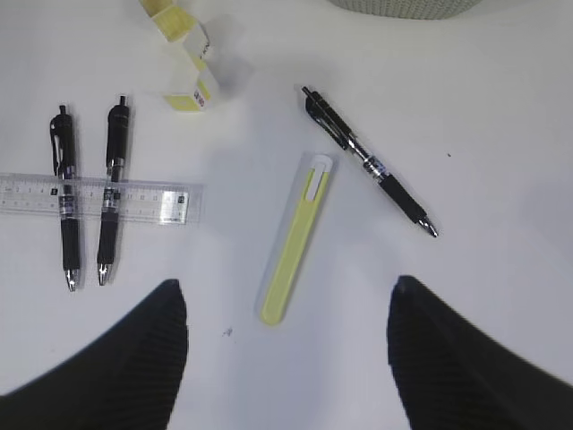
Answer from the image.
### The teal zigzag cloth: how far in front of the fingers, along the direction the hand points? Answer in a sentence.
I don't see a teal zigzag cloth.

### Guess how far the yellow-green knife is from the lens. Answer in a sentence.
As far as I can tell, the yellow-green knife is 31.7cm from the camera.

